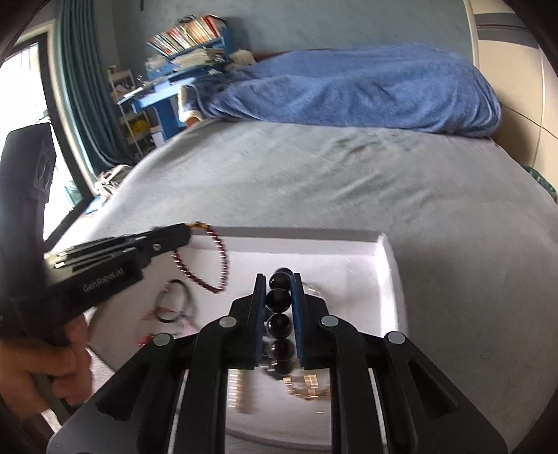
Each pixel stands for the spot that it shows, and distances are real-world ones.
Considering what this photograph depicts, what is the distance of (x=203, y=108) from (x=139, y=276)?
0.92 meters

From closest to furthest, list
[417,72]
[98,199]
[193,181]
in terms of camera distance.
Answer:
[193,181] < [417,72] < [98,199]

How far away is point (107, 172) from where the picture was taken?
4.328 ft

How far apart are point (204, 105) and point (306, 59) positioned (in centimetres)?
53.1

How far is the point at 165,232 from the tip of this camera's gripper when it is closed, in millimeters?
94

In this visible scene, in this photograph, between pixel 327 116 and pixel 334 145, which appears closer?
pixel 334 145

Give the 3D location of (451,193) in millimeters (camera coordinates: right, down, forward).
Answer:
(317, -64, 289)

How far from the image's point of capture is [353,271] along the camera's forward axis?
8.17 inches

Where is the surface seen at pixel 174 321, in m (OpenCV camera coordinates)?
(-0.107, 0.096, 0.192)

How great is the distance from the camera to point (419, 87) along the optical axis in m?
0.53

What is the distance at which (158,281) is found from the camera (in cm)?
23.7

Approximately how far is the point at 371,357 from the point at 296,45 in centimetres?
170.7

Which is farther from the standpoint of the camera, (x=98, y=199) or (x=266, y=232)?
(x=98, y=199)

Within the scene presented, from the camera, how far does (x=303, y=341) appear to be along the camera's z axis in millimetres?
66

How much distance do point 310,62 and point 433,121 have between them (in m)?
0.61

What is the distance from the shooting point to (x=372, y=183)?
340 mm

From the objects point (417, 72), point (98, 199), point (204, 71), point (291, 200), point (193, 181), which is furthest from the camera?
point (98, 199)

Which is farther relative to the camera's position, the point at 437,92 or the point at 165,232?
the point at 437,92

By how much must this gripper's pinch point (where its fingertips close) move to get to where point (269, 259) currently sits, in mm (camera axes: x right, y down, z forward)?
(-9, -3, 109)

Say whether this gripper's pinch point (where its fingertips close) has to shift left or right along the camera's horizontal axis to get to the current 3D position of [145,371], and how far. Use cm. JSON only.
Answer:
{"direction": "left", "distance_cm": 4.2}

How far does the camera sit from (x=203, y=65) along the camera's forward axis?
0.88m

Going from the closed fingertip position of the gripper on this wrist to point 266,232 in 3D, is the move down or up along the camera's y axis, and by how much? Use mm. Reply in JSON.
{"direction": "up", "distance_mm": 34}

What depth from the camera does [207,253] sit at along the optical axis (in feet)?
0.86

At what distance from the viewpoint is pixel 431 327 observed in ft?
0.48

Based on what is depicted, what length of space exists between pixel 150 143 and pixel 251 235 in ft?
7.06

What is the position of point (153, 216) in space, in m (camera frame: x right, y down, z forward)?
(-0.236, -0.025, 0.363)

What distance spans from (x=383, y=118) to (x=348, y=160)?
1.301ft
